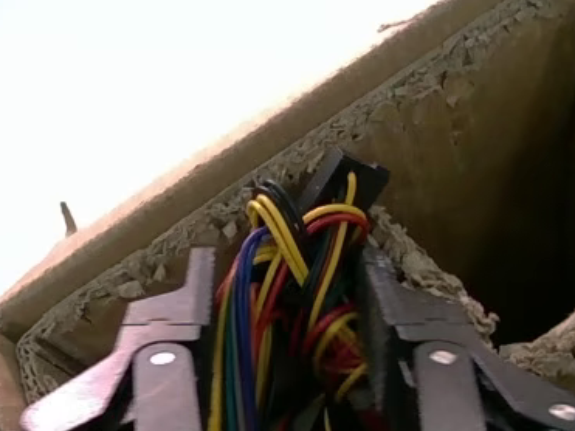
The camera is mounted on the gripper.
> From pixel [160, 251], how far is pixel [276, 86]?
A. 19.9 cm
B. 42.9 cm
B.
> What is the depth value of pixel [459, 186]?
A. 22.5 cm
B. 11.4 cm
A.
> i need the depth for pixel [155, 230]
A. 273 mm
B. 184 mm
B.
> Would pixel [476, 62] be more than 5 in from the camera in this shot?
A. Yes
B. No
A.
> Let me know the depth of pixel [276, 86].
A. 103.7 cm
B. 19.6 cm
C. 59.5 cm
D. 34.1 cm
C.
